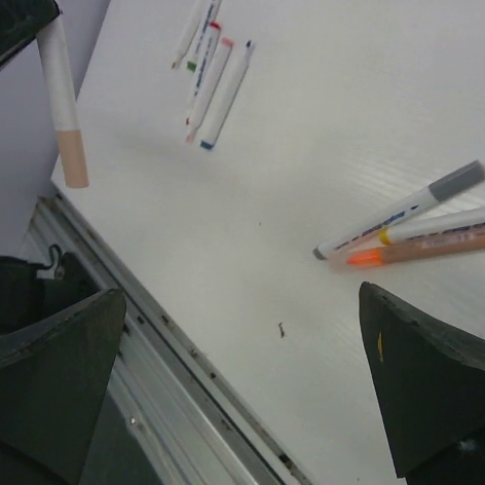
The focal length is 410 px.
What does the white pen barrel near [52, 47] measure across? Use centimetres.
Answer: 1.2 centimetres.
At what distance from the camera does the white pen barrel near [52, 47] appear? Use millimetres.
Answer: 193 millimetres.
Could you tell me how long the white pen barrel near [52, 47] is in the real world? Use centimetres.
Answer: 7.8 centimetres.
